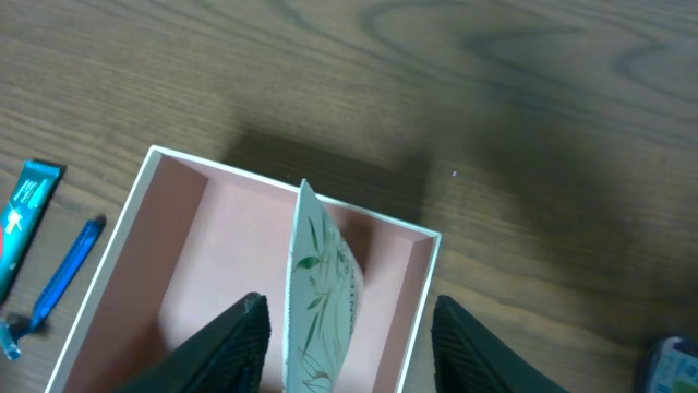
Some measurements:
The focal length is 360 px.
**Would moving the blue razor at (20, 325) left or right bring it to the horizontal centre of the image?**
right

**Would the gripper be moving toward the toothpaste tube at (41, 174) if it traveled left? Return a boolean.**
True

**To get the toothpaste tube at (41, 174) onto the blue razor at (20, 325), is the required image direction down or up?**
down

